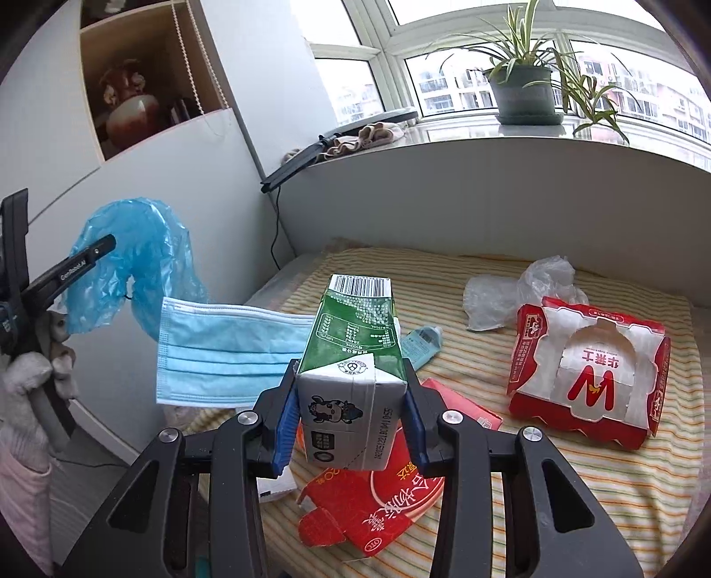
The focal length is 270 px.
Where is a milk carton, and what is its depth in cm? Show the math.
Pixel: (351, 382)
Edges: (298, 369), (405, 376)
Span in pixels = sqrt((405 - 298)^2 + (376 - 369)^2) = 107 px
Physical span ≈ 3.8 cm
Depth = focal length * physical span / span in pixels = 270 * 3.8 / 107 = 9.6 cm
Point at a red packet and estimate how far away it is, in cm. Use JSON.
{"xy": [369, 508], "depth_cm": 13.3}
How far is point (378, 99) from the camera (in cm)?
87.1
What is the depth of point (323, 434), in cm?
10.2
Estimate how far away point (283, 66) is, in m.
0.490
